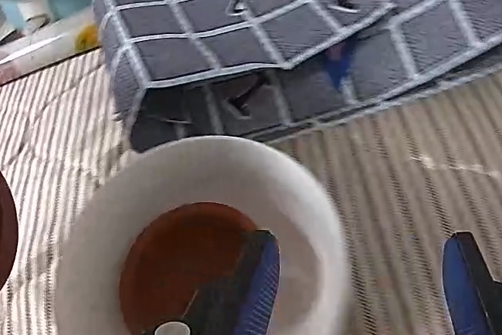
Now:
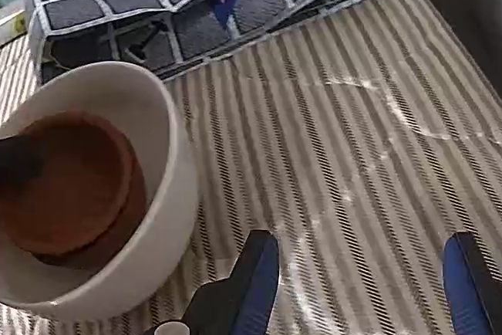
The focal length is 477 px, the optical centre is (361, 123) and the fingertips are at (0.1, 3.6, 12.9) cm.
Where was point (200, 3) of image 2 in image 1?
[313, 60]
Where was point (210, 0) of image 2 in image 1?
[323, 57]
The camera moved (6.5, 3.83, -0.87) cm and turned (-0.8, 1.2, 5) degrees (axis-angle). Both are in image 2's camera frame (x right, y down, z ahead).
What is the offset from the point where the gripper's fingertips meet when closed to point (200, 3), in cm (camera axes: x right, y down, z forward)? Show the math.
Same point in image 1: (313, 60)
Lens distortion: too large to triangulate
Depth by eye ≈ 29.1 cm
Right of the camera ≈ -10.5 cm
Down from the camera ≈ -7.8 cm
From the fingertips = (right, down, depth) - fingertips = (-10.5, -7.8, 29.1) - (0.1, 3.6, 12.9) = (-10.6, -11.4, 16.2) cm
Would closing now pinch that exact spot? no
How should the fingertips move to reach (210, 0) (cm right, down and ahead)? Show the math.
Same point in image 1: (323, 57)
Lens distortion: too large to triangulate
Depth by eye ≈ 29.2 cm
Right of the camera ≈ -9.8 cm
Down from the camera ≈ -8.0 cm
From the fingertips = (right, down, depth) - fingertips = (-9.8, -8.0, 29.2) - (0.1, 3.6, 12.9) = (-9.9, -11.6, 16.3) cm
Would closing now pinch that exact spot? no
